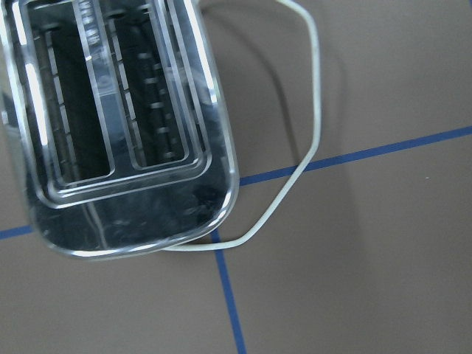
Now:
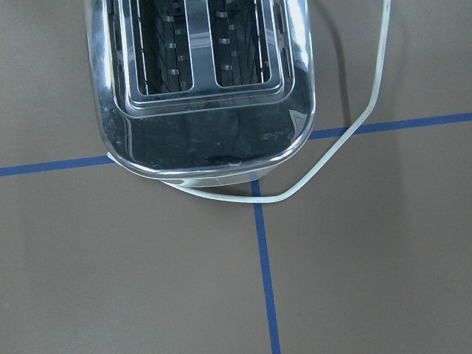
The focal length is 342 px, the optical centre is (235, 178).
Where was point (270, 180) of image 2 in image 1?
[228, 224]
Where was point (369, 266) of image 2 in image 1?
[333, 300]
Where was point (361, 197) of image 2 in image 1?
[318, 232]
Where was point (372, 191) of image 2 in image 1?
[328, 225]
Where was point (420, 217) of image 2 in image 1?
[377, 246]
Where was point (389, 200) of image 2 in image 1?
[346, 232]
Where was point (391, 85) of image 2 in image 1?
[336, 121]
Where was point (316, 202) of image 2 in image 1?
[275, 241]
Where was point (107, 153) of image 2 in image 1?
hidden
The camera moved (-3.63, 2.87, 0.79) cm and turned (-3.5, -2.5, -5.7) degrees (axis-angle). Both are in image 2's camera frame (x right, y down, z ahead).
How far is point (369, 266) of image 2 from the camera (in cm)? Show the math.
Same point in image 1: (333, 300)
Lens distortion: small
Without the rotation = (333, 300) rotated by (3.5, 2.5, 5.7) degrees = (336, 288)
Parallax in x = 336 - 369 = -33 px
Pixels from centre = 336 - 235 = 101 px
Depth = (focal length · move right - pixels from centre · move ahead) / parallax = (342 · (-3.63) - 101 · 0.79) / (-33) = (-1241.46 - 79.79) / (-33) = -1321.25 / (-33) = 40.0 cm
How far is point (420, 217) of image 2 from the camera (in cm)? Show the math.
Same point in image 1: (377, 246)
Lens distortion: small
Without the rotation = (377, 246) rotated by (3.5, 2.5, 5.7) degrees = (387, 240)
Parallax in x = 387 - 420 = -33 px
Pixels from centre = 387 - 235 = 152 px
Depth = (focal length · move right - pixels from centre · move ahead) / parallax = (342 · (-3.63) - 152 · 0.79) / (-33) = (-1241.46 - 120.08) / (-33) = -1361.54 / (-33) = 41.3 cm
